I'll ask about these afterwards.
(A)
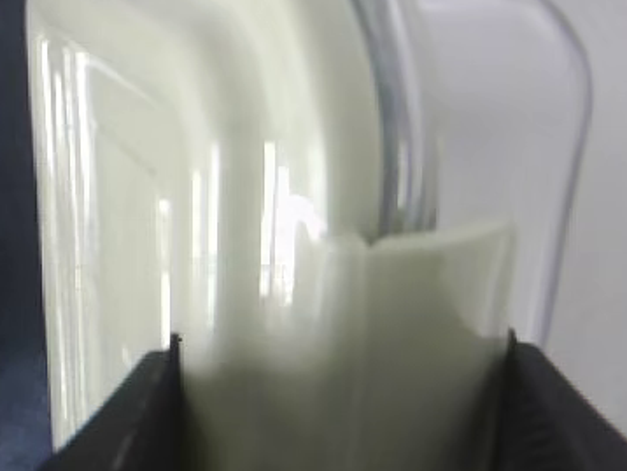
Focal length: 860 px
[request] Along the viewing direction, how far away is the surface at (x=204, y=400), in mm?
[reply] approx. 106 mm
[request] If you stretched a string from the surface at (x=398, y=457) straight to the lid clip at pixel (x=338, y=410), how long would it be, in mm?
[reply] approx. 11 mm
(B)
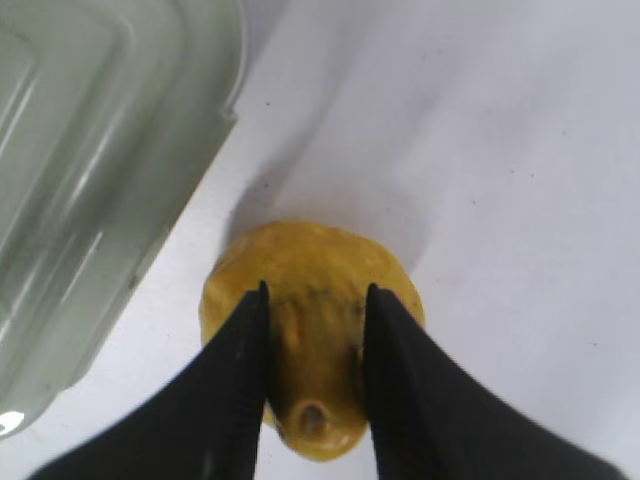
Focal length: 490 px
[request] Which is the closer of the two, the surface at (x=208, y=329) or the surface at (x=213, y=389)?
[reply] the surface at (x=213, y=389)
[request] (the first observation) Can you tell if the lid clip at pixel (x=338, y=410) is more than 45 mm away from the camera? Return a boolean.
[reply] true
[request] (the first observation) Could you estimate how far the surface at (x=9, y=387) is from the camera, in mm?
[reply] approx. 247 mm
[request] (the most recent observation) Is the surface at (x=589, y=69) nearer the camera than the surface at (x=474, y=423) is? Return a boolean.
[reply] false
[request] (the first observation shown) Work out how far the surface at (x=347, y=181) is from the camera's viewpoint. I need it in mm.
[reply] approx. 90 mm
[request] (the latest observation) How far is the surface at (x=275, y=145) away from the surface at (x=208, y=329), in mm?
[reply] approx. 68 mm
